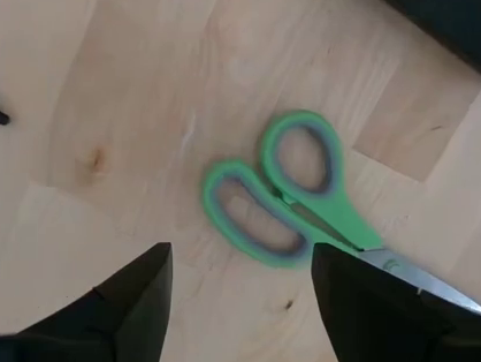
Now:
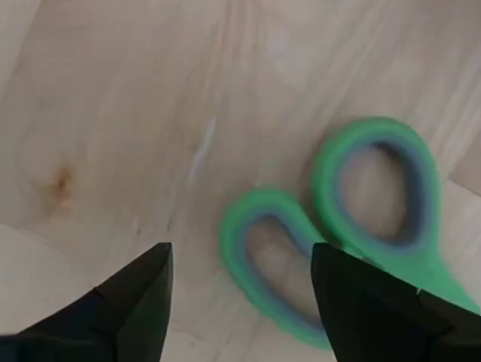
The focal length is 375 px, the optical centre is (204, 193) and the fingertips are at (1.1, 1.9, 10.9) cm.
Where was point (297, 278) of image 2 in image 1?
[256, 218]
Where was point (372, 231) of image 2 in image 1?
[302, 185]
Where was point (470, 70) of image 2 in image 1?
[359, 77]
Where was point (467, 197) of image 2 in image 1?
[365, 160]
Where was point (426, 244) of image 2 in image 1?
[337, 193]
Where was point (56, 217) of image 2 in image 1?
[94, 184]
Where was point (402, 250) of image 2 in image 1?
[321, 197]
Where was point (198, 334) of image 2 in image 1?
[189, 263]
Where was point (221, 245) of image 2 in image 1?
[203, 200]
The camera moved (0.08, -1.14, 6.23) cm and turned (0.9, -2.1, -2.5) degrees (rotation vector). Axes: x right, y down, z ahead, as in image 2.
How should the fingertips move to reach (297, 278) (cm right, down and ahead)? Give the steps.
Match in image 1: (256, 218)
Lens distortion: small
With the camera's turn undone = (256, 218) rotated by (-0.9, 2.1, 2.5) degrees = (269, 227)
Disparity in y = 227 − 278 = -51 px
Pixels from centre = 227 − 193 = 34 px
Depth = (focal length × move down − pixels from centre × move ahead) / disparity = (375 × (-1.14) − 34 × 6.23) / (-51) = (-427.5 − 211.82) / (-51) = -639.32 / (-51) = 12.5 cm
Right of the camera = (x − centre x) × depth / focal length = (297 − 204) × 12.5 / 375 = 3.1 cm
Down from the camera = (y − centre y) × depth / focal length = (278 − 193) × 12.5 / 375 = 2.8 cm
Offset = (right, down, depth) − fingertips = (3.1, 2.8, 12.5) − (1.1, 1.9, 10.9) = (2.0, 0.9, 1.6) cm
Would the fingertips close on that exact spot? maybe
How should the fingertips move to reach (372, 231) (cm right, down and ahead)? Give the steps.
Match in image 1: (302, 185)
Lens distortion: small
With the camera's turn undone = (302, 185) rotated by (-0.9, 2.1, 2.5) degrees = (317, 195)
Disparity in x = 317 − 372 = -55 px
Pixels from centre = 317 − 204 = 113 px
Depth = (focal length × move right − pixels from centre × move ahead) / disparity = (375 × 0.08 − 113 × 6.23) / (-55) = (30 − 703.99) / (-55) = -673.99 / (-55) = 12.3 cm
Right of the camera = (x − centre x) × depth / focal length = (372 − 204) × 12.3 / 375 = 5.5 cm
Down from the camera = (y − centre y) × depth / focal length = (231 − 193) × 12.3 / 375 = 1.2 cm
Offset = (right, down, depth) − fingertips = (5.5, 1.2, 12.3) − (1.1, 1.9, 10.9) = (4.4, -0.7, 1.4) cm
Would the fingertips close on that exact spot? no
